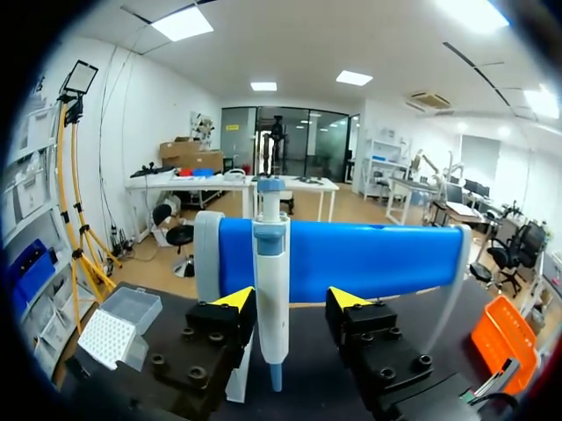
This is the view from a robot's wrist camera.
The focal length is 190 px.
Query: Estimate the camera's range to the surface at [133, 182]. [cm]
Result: 147.4 centimeters.
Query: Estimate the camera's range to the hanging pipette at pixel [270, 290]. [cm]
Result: 11.2 centimeters.
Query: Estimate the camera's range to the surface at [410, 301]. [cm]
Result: 38.0 centimeters.
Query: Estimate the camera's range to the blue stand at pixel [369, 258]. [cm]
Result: 14.7 centimeters.
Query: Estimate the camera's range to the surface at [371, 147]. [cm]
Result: 390.3 centimeters.
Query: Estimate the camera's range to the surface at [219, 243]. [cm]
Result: 13.8 centimeters.
